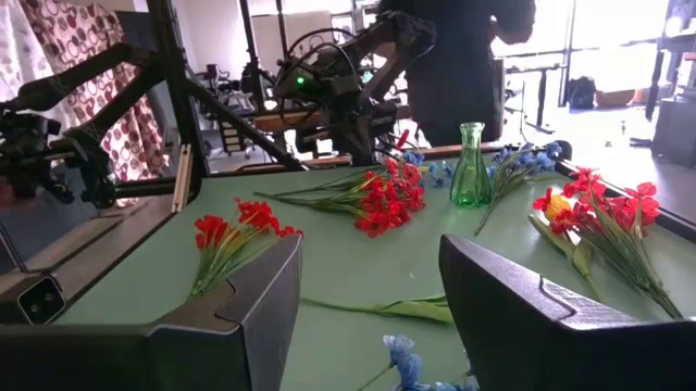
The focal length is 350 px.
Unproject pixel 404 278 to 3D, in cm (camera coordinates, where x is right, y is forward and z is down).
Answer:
(6.4, 39.2, 9.6)

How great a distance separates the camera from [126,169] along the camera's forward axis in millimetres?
3244

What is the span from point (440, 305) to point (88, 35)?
160.70 inches

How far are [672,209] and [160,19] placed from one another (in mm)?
871

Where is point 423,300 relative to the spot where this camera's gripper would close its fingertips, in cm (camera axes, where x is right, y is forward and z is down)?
(6.5, 23.7, 8.7)

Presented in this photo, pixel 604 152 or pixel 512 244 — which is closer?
pixel 512 244

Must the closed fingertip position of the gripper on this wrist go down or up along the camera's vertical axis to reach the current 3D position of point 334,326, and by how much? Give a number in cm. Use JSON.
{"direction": "down", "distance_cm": 10.9}

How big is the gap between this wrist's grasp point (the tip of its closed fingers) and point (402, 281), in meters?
0.293

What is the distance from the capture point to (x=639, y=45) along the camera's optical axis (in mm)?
3847

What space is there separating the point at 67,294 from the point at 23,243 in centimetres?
265.6

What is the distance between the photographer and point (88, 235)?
8.869 feet

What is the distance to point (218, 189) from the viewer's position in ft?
2.446

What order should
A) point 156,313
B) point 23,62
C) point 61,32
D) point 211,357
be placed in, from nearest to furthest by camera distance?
point 211,357
point 156,313
point 23,62
point 61,32

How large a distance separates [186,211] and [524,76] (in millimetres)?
4443

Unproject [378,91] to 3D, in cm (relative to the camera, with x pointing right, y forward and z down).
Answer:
(6.3, 68.0, -19.5)

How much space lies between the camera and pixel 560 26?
13.156 feet

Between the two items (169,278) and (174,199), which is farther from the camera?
(174,199)

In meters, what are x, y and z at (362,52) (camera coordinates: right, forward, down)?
(0.031, 0.671, -0.267)

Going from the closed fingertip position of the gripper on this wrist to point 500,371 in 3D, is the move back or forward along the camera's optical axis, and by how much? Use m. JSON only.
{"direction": "back", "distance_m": 0.034}

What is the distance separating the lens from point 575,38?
3.997m

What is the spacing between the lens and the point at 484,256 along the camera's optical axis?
8.7cm

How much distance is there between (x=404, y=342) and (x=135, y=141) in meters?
3.815

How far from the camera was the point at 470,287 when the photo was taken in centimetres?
8.7

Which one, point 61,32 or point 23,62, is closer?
point 23,62

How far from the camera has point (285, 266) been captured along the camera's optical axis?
0.080m

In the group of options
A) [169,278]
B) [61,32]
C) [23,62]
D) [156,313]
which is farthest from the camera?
[61,32]
